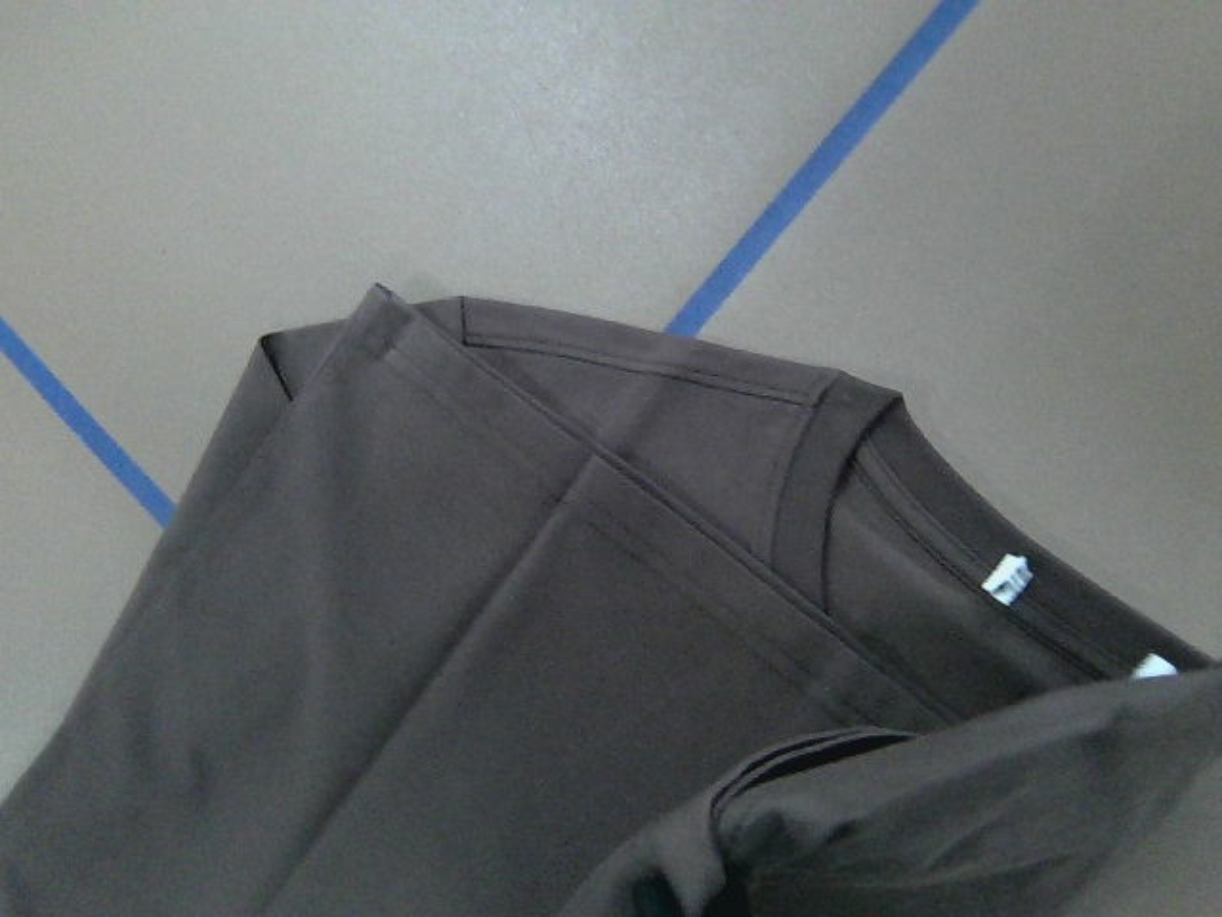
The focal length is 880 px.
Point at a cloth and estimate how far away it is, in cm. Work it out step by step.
Location: (531, 612)
Endpoints: (130, 601), (1119, 601)
Span in the image = 1119 - 130 = 989 px
Real span ≈ 34.6 cm
Distance from the camera = focal length × real span / span in the image = 880 × 34.6 / 989 = 30.8 cm
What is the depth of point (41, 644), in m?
0.346
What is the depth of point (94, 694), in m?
0.339
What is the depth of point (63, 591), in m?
0.346
